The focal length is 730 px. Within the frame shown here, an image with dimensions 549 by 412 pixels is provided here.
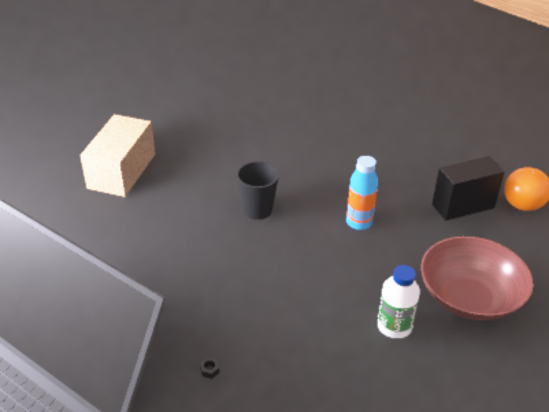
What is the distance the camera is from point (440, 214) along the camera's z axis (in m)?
1.322

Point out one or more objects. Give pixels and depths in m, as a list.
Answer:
- bowl [475, 278]: 1.202 m
- box [118, 155]: 1.313 m
- cup [258, 197]: 1.262 m

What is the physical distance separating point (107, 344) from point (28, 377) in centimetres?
15.4

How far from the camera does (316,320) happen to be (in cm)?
113.6

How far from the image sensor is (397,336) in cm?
111.1

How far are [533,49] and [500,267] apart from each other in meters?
0.769

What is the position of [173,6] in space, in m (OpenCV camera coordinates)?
(-0.268, -0.529, 1.931)

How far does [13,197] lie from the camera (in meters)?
1.344

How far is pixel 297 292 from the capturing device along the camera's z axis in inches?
46.45

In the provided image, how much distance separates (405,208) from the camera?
1334mm

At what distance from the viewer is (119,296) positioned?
0.960 m

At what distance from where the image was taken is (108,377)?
0.975 m

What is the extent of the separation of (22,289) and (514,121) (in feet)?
3.380

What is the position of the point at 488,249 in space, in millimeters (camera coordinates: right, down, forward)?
(341, 70, 1203)
